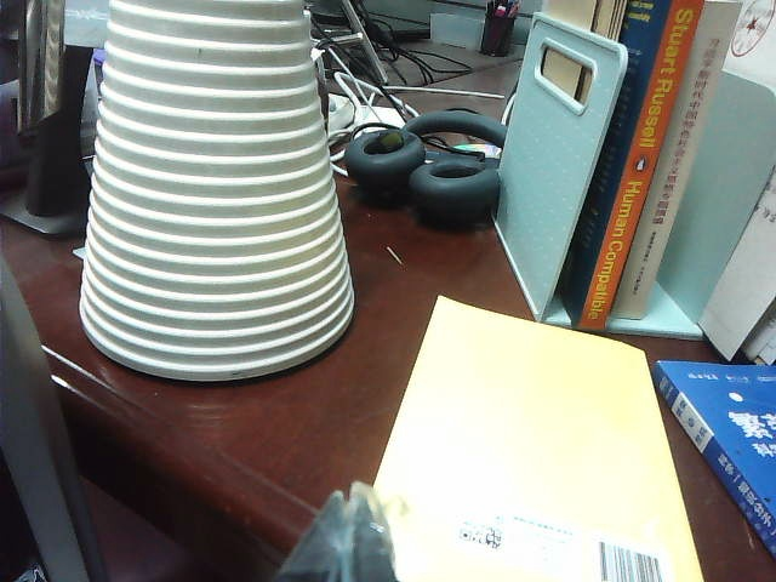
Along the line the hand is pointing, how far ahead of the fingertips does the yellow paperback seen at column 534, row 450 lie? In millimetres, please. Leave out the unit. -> 135
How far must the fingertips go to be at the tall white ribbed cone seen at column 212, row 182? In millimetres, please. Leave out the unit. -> 212
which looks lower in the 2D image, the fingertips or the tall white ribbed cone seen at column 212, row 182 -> the fingertips
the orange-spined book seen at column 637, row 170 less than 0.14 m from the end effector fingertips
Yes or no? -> no
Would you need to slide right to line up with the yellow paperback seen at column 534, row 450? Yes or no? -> yes
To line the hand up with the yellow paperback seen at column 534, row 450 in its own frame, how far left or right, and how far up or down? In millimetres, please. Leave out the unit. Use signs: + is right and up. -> [74, -119]
